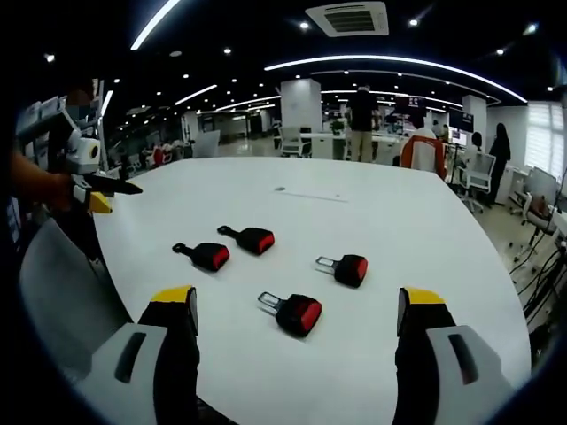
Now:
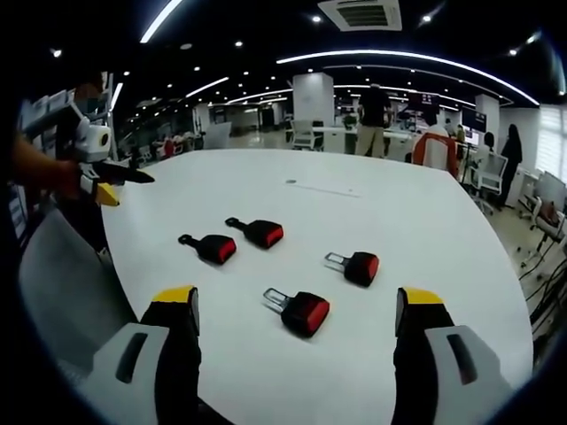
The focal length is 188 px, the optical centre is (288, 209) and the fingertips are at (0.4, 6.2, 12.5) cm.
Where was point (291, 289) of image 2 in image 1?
[284, 293]
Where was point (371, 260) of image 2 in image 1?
[360, 262]
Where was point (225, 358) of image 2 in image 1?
[222, 361]
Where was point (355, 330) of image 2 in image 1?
[347, 330]
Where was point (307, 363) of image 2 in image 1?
[303, 362]
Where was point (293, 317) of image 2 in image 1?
[289, 319]
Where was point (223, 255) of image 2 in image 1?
[217, 262]
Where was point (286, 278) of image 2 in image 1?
[279, 282]
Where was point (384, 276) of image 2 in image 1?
[374, 277]
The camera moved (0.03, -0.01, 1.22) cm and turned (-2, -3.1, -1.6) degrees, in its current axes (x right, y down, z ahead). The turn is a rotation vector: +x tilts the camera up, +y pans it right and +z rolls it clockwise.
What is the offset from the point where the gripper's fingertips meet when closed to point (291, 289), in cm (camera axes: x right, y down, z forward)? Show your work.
Same point in image 1: (284, 293)
Lens distortion: small
Corrected for the turn = (284, 293) rotated by (2, 3.1, 1.6) degrees = (292, 285)
Shift in y = 285 - 289 = -4 px, too small to triangulate
Depth by eye ≈ 26.8 cm
Right of the camera ≈ 0.3 cm
Down from the camera ≈ 12.3 cm
Offset = (right, down, depth) - fingertips = (0.3, 12.3, 26.8) - (0.4, 6.2, 12.5) = (-0.1, 6.1, 14.3) cm
Would the fingertips close on that exact spot? no
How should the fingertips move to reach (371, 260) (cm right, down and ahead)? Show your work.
Same point in image 1: (360, 262)
Lens distortion: small
Corrected for the turn = (360, 262) rotated by (2, 3.1, 1.6) degrees = (370, 258)
Shift in y = 258 - 260 = -2 px, too small to triangulate
Depth by eye ≈ 27.1 cm
Right of the camera ≈ 13.2 cm
Down from the camera ≈ 8.2 cm
Offset = (right, down, depth) - fingertips = (13.2, 8.2, 27.1) - (0.4, 6.2, 12.5) = (12.8, 2.0, 14.6) cm
Would the fingertips close on that exact spot? no
